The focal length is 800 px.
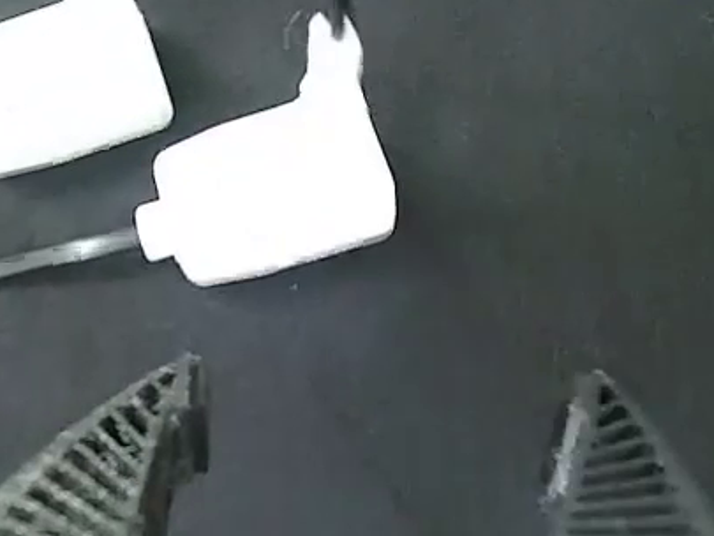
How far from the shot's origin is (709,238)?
189 millimetres

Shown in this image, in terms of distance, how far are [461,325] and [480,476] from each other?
34 mm

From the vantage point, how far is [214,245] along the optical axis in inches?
6.82

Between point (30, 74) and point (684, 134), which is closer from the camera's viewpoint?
point (30, 74)

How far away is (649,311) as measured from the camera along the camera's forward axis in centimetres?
18.7

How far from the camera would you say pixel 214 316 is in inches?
7.31

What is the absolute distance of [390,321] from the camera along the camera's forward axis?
186 millimetres

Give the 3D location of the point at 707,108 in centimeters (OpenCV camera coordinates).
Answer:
(7.9, -3.6, 19.3)

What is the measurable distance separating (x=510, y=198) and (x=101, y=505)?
4.90 inches

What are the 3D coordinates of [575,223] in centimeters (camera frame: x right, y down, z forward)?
(4.9, -1.0, 18.9)

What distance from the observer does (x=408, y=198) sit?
19.0 cm

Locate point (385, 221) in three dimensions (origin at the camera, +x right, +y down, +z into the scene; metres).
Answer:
(0.006, -0.010, 0.175)

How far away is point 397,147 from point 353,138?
3.0cm

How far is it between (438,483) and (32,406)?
96mm

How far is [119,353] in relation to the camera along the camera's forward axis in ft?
0.60

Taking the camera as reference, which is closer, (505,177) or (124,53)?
(124,53)

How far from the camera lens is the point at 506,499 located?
18.2cm

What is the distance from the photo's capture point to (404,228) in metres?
0.19

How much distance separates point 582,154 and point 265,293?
79 mm

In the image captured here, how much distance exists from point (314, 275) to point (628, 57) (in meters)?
0.09

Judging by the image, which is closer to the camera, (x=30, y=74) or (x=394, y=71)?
(x=30, y=74)
